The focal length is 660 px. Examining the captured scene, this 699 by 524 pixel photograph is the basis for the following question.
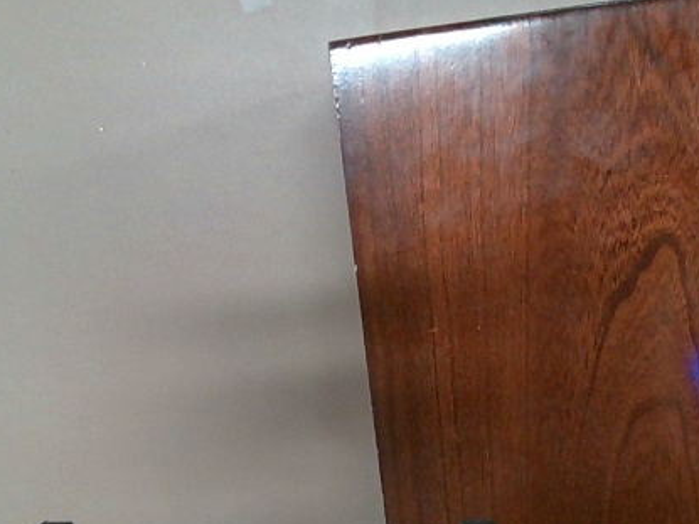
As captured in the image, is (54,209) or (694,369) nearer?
(694,369)

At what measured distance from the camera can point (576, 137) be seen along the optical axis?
33.2 centimetres

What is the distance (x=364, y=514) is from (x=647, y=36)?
1.503ft

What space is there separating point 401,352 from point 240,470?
311mm

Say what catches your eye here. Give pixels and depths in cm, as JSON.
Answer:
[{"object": "box", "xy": [590, 292], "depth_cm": 34.5}]

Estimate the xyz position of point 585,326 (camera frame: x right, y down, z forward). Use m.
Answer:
(0.123, 0.034, 0.348)

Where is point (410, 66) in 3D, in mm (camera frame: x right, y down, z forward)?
(29, -95, 327)

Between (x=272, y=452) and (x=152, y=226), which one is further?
(x=272, y=452)

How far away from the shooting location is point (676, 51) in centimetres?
32.5

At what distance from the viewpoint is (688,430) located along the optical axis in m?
0.359

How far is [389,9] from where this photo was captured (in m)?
0.522

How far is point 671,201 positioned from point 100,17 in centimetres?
43.9

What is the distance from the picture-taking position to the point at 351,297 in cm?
56.3

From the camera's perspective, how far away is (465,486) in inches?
14.39

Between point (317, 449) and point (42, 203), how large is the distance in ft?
1.068

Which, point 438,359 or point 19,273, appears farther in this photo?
point 19,273

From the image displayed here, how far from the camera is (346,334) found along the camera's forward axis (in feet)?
1.865

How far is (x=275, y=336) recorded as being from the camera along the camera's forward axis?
570mm
